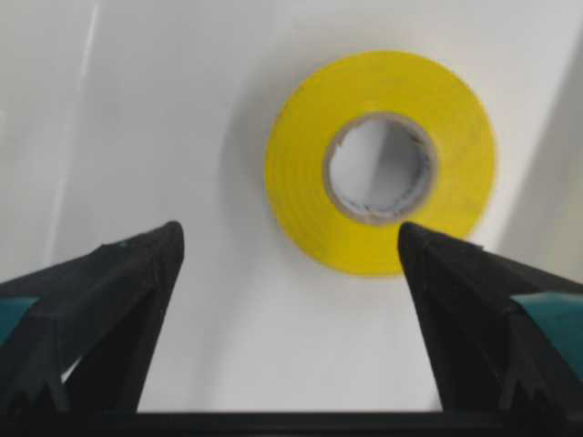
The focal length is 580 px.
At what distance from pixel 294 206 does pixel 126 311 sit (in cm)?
7.7

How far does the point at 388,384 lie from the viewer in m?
0.22

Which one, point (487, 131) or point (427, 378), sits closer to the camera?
point (487, 131)

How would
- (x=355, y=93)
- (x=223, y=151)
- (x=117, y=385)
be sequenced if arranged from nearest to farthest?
1. (x=117, y=385)
2. (x=355, y=93)
3. (x=223, y=151)

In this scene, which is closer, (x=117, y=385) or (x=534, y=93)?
(x=117, y=385)

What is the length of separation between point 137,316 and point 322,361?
101 millimetres

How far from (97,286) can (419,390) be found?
0.15 m

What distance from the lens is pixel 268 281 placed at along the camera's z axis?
8.40 inches

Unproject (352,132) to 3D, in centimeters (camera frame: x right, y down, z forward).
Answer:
(2.3, -2.7, 19.3)

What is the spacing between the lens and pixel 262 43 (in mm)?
194

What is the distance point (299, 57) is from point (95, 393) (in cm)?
12.3

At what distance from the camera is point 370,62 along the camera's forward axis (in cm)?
17.3

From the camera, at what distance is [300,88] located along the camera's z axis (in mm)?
177

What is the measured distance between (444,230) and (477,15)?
0.07 m

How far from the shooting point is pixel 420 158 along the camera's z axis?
191mm

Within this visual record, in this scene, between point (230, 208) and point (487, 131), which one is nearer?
point (487, 131)

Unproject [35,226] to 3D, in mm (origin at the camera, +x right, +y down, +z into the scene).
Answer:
(-89, 4, 206)

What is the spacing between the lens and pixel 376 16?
0.624ft

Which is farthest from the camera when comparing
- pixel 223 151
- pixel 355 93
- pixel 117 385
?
pixel 223 151

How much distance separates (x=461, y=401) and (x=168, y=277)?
76 millimetres

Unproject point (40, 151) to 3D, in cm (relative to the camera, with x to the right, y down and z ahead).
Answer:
(-8.3, -2.1, 19.7)

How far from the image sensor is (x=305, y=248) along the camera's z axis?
18.7cm

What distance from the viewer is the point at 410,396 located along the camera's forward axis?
0.730 ft
